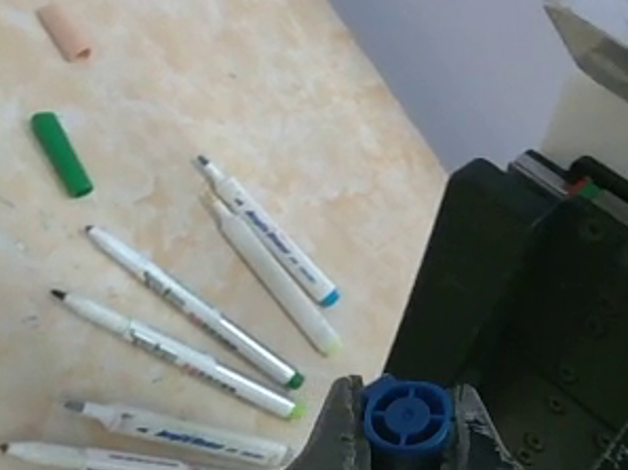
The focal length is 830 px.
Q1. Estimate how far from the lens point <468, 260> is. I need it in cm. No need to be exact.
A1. Roughly 18cm.

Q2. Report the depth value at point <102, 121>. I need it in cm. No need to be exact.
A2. The camera is 44cm from point <102, 121>.

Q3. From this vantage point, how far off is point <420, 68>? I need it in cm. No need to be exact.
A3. 70cm, roughly.

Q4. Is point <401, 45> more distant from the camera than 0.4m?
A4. yep

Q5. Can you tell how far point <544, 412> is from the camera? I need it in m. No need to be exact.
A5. Somewhere near 0.18m.

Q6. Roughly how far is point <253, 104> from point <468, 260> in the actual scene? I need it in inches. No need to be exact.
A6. Around 15in.

